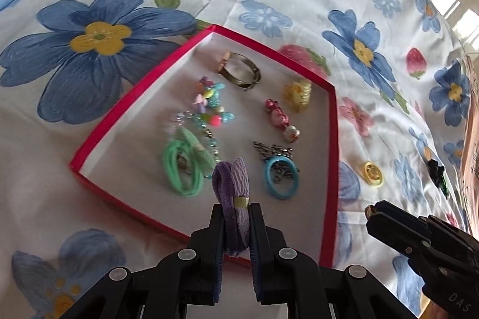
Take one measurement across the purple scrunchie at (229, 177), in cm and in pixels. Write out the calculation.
True size ~ 4.8 cm
Edges: (227, 162), (240, 252)
Size in pixels = sqrt((240 - 227)**2 + (252 - 162)**2) = 91 px
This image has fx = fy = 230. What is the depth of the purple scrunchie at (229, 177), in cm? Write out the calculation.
Depth = focal length * true size / size in pixels = 230 * 4.8 / 91 = 12.1 cm
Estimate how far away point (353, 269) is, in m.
0.065
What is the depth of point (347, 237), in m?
0.200
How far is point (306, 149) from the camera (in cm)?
25.4
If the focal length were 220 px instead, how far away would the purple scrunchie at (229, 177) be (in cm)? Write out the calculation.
Depth = focal length * true size / size in pixels = 220 * 4.8 / 91 = 11.6 cm
